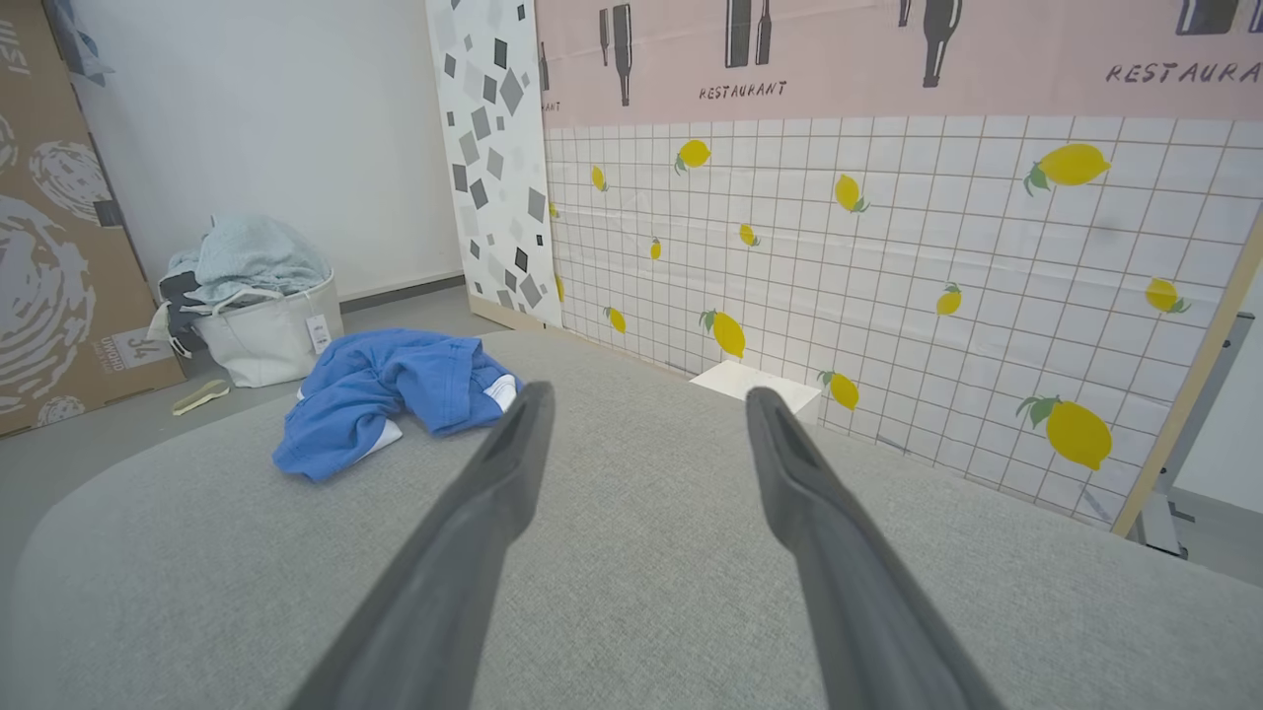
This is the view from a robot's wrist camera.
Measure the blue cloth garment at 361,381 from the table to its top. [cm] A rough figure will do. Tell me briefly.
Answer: It stands 5 cm high.
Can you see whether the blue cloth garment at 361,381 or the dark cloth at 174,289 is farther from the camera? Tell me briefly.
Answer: The dark cloth is the farther one.
